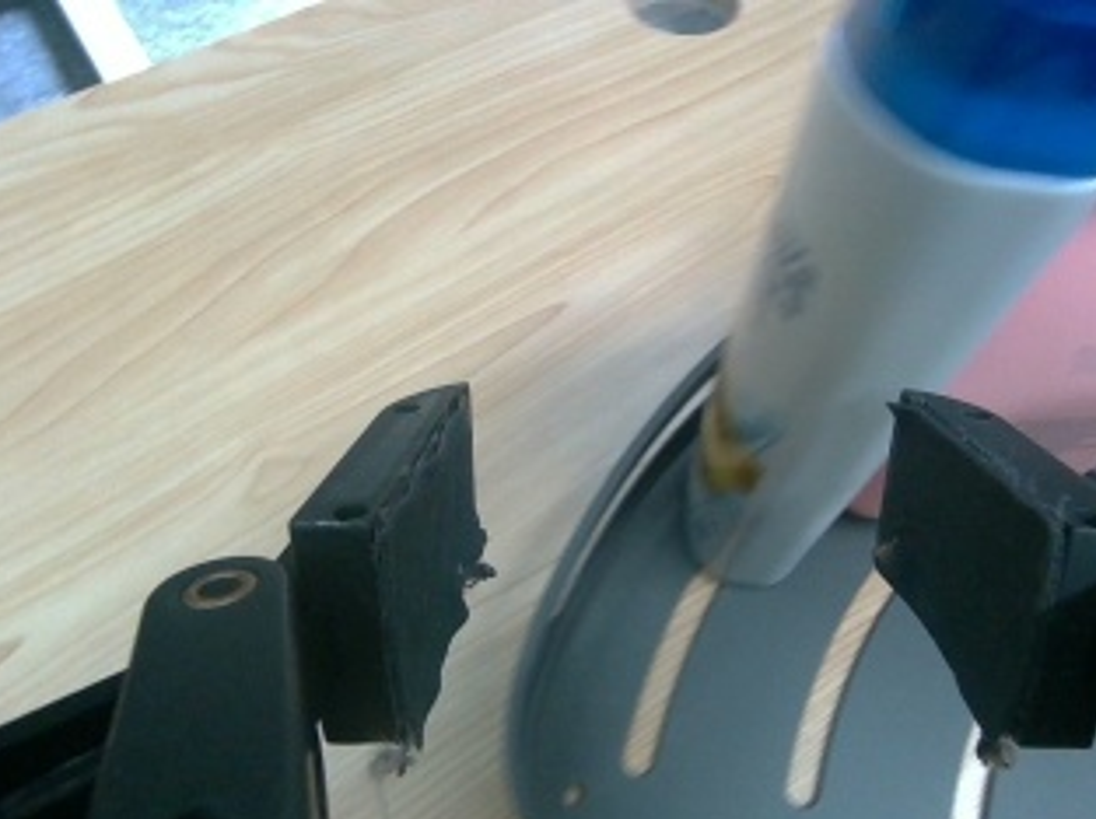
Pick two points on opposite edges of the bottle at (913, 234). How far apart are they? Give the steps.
Physical span ≈ 4.2 cm
Edge pixels: (798, 138), (1005, 311)
Apparent span = √((1005 − 798)² + (311 − 138)²) = 270 px
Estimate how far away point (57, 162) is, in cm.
27.3
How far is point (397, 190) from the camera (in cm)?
27.3
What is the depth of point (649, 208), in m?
0.274
